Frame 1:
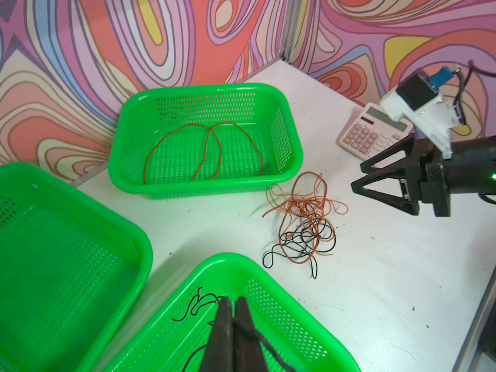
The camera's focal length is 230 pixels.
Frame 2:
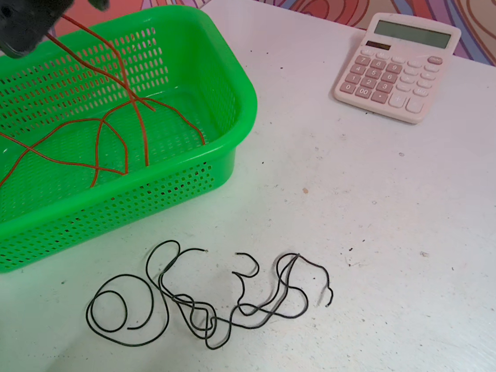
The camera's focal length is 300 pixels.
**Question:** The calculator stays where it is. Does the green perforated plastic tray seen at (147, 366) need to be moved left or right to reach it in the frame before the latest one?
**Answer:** Right

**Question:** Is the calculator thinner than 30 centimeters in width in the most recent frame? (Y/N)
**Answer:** Y

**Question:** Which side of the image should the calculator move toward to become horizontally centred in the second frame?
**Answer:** Left

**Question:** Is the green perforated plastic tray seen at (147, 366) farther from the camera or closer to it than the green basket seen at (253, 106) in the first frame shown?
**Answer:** Closer

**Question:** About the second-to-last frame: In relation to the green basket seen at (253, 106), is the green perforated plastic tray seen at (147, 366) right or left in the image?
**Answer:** Left

